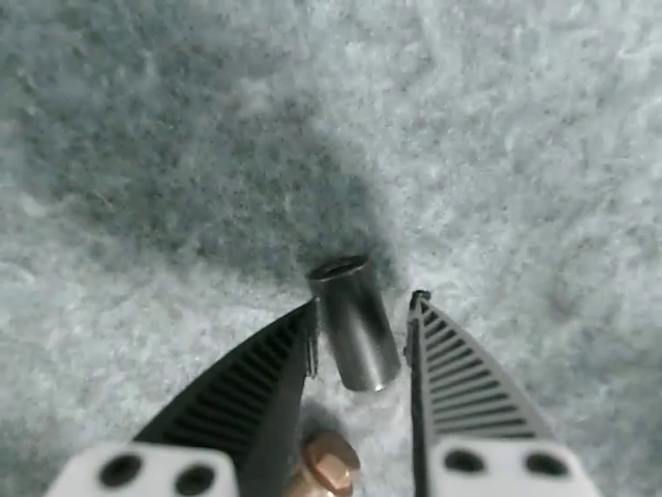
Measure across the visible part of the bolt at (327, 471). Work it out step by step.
Actual size: about 1.6 cm
Edges: (300, 461), (355, 481)
Size in the image = sqrt((355 - 300)^2 + (481 - 461)^2) = 59 px
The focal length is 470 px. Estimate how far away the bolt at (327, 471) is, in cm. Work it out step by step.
Depth = focal length * actual size / size in the image = 470 * 1.6 / 59 = 12.7 cm
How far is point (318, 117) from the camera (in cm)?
12.8
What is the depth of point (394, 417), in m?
0.144
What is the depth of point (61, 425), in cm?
13.0
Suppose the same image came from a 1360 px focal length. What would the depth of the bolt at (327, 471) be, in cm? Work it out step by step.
Depth = focal length * actual size / size in the image = 1360 * 1.6 / 59 = 36.9 cm
